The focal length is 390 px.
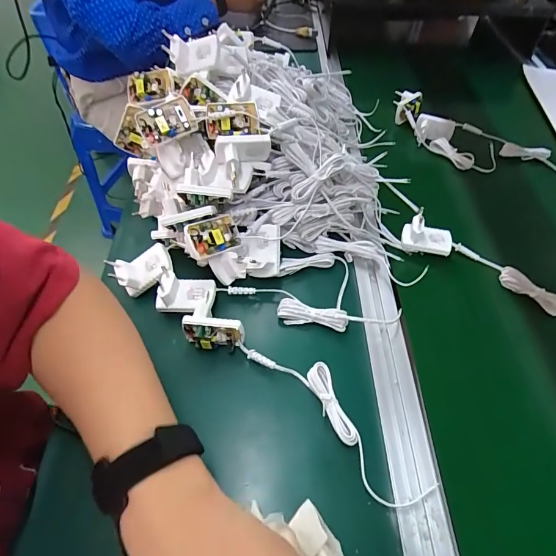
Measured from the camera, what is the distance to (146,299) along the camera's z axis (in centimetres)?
43.9

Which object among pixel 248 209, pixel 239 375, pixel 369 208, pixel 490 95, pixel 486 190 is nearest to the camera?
pixel 239 375

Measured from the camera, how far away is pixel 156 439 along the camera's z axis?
26.3 centimetres

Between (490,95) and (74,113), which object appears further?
(74,113)

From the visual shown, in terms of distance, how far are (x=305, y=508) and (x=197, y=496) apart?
96 millimetres

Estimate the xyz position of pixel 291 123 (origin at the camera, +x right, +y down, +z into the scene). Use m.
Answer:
(0.016, -0.176, 0.439)

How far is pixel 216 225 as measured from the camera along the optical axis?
418mm

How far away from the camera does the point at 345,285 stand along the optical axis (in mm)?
449

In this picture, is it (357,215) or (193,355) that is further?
(357,215)

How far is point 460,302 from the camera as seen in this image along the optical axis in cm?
43.1

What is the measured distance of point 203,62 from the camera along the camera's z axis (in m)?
0.465

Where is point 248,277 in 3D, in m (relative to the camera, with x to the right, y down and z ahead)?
(-0.033, -0.001, 0.444)

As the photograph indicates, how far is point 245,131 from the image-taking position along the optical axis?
43.7cm

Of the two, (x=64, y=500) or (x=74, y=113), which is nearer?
(x=64, y=500)

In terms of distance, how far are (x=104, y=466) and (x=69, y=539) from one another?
0.483 ft

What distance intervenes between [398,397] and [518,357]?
0.557ft

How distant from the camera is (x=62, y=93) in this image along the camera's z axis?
1.271 metres

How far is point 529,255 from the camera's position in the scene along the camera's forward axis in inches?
30.31

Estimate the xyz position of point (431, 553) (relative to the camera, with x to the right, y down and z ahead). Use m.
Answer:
(0.121, 0.216, 0.305)

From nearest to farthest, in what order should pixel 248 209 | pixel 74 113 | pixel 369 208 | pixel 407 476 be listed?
1. pixel 407 476
2. pixel 248 209
3. pixel 369 208
4. pixel 74 113

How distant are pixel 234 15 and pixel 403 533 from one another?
3.322ft

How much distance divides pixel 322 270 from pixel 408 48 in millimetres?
1028

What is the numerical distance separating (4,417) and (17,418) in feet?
0.068
